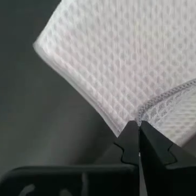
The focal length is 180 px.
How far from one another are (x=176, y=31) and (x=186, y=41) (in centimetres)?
1.2

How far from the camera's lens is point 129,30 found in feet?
0.490

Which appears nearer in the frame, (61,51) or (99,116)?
(61,51)

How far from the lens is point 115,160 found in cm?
6.0

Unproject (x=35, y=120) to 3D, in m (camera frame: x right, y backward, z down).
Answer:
(-0.071, -0.214, 0.026)

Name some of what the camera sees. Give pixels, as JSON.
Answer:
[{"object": "grey-white towel", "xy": [139, 115]}]

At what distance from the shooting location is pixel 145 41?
0.492 feet

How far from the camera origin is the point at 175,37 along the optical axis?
0.143m

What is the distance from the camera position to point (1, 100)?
0.703ft

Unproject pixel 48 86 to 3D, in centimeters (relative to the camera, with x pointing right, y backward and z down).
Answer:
(-5.1, -19.6, -1.2)

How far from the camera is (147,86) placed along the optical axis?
0.156 metres

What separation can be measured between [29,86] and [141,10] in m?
0.137

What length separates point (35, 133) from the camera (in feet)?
0.724

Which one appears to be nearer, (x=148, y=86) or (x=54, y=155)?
(x=148, y=86)

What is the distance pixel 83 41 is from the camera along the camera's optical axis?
0.156 meters

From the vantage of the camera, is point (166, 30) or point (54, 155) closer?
point (166, 30)

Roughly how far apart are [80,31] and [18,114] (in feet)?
0.407

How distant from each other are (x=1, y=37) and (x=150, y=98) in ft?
0.516
